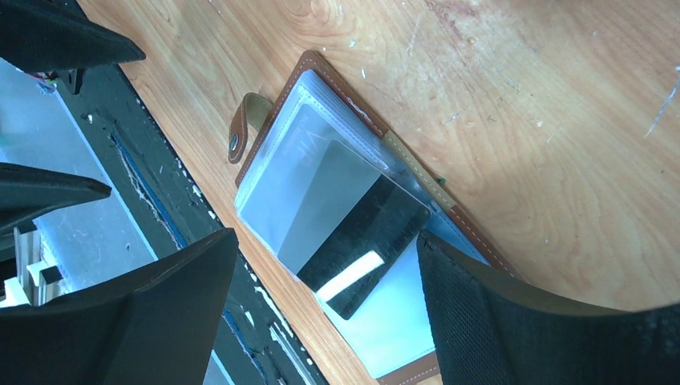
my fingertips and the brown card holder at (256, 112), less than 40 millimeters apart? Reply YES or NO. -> NO
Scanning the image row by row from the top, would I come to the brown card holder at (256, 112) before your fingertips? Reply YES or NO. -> YES
